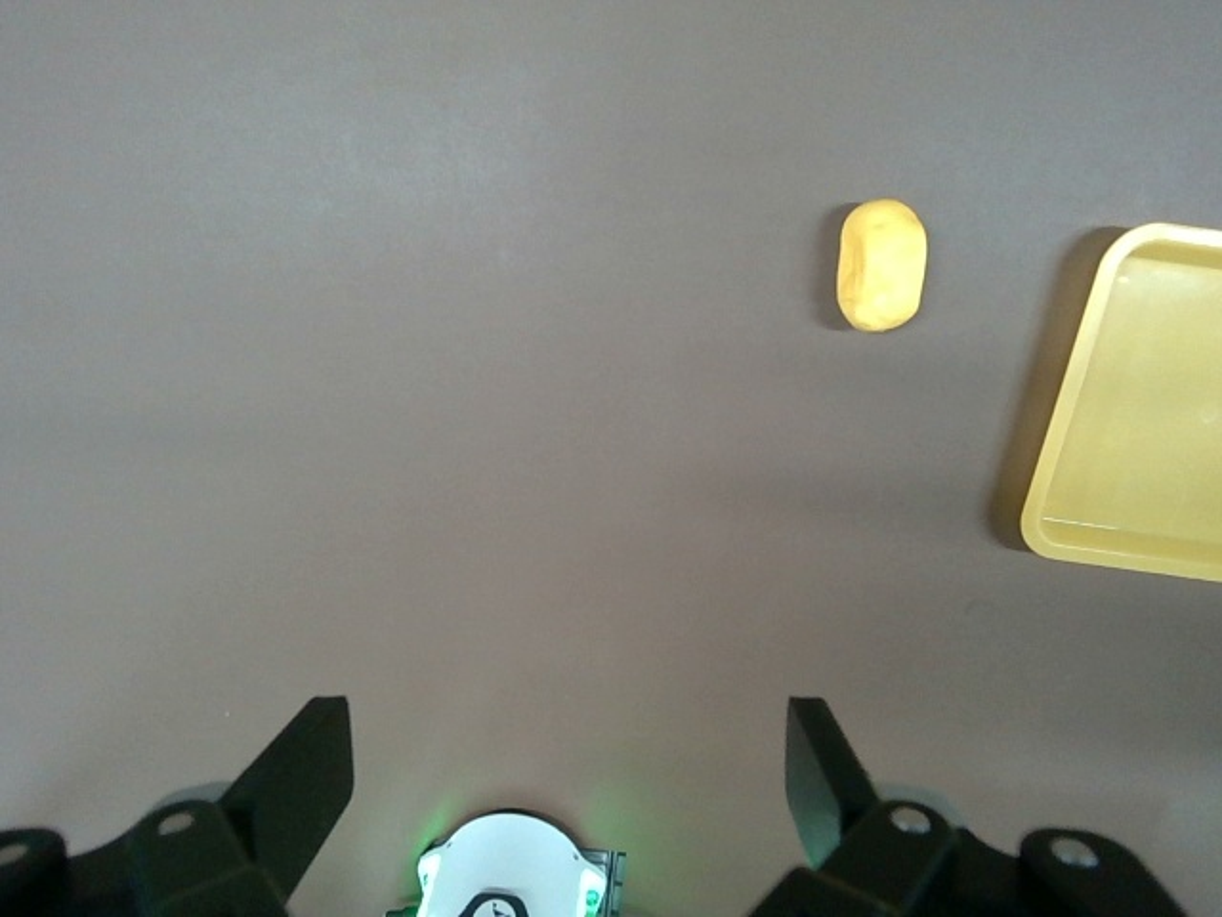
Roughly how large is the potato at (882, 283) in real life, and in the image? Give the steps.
Actual span ~ 9.4 cm
Opposite edges: (882, 199), (882, 331)
Span in pixels = 331 - 199 = 132 px
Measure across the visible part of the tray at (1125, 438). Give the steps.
Actual span ~ 26.4 cm
Opposite edges: (1120, 237), (1120, 568)
Span in pixels = 568 - 237 = 331 px
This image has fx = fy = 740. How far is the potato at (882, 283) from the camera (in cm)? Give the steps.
Distance from the camera = focal length * actual span / span in pixels = 740 * 9.4 / 132 = 52.7 cm
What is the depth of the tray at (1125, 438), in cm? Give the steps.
Distance from the camera = focal length * actual span / span in pixels = 740 * 26.4 / 331 = 59.0 cm
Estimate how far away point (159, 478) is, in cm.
64.8
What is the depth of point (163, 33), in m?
0.54
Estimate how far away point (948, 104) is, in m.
0.53
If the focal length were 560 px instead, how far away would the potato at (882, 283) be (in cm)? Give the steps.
Distance from the camera = focal length * actual span / span in pixels = 560 * 9.4 / 132 = 39.9 cm
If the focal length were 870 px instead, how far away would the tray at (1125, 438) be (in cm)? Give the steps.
Distance from the camera = focal length * actual span / span in pixels = 870 * 26.4 / 331 = 69.4 cm
